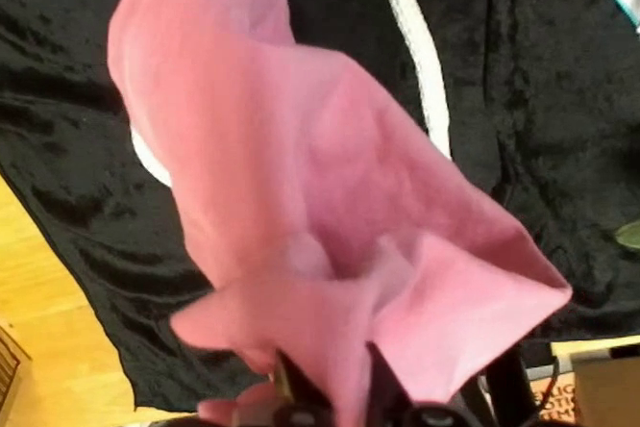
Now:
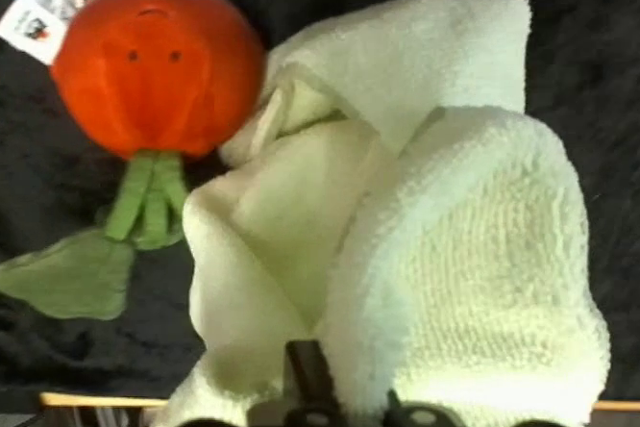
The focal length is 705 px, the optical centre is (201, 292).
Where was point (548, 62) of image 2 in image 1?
out of view
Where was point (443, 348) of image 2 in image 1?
out of view
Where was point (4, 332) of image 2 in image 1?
hidden
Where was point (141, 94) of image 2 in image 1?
out of view
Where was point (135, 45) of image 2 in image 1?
out of view
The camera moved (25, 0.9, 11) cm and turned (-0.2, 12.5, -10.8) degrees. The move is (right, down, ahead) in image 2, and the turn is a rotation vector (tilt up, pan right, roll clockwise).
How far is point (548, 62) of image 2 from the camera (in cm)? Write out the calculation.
Match in image 1: out of view, so can't triangulate
Depth ≈ 31.5 cm
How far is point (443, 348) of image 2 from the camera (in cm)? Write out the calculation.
Match in image 1: out of view, so can't triangulate
Depth ≈ 15.8 cm
